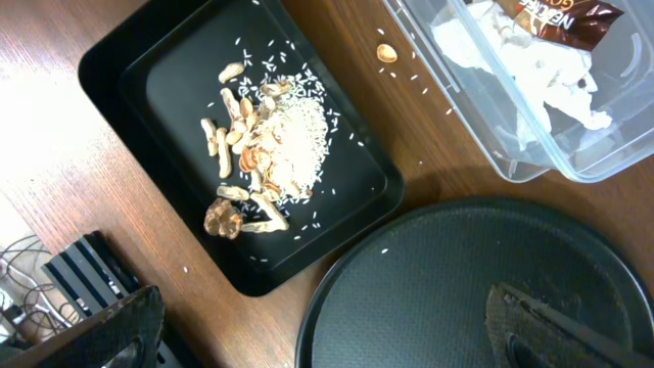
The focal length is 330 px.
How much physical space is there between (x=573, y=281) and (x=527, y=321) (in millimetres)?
336

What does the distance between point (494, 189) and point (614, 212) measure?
12.3 centimetres

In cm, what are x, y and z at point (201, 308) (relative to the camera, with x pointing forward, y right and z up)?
(35.5, -13.6, -13.2)

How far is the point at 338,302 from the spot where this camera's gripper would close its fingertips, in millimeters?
267

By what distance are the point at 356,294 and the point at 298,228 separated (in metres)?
0.092

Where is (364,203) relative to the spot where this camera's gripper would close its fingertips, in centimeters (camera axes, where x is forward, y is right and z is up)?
(23.8, 3.7, 1.5)

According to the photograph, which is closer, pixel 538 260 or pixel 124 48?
pixel 124 48

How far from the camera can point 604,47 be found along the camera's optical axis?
0.306 metres

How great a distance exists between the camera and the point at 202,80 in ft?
1.071

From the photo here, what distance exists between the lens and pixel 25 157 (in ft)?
1.127

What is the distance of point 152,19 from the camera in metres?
0.298

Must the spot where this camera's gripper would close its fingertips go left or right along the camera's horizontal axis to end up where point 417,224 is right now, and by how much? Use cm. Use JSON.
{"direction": "right", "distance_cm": 9.0}

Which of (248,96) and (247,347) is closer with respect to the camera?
(248,96)

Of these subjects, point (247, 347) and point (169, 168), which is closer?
point (169, 168)

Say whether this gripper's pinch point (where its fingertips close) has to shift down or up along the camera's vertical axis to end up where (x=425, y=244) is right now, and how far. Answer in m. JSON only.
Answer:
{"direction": "down", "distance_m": 0.026}

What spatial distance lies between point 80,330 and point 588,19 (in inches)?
13.89

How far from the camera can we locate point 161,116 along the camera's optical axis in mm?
332

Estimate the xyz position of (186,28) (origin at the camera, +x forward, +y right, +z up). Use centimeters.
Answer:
(32.1, -13.8, 15.3)

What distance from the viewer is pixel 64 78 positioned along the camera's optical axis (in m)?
0.333

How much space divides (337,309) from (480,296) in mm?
148

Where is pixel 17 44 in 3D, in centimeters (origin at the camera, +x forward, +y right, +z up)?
(33.1, -31.2, 14.2)

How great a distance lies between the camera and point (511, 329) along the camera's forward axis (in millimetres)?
83

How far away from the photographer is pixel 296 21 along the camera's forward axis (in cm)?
32.0

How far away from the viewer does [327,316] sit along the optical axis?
34.9 cm

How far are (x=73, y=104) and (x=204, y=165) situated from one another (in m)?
0.149
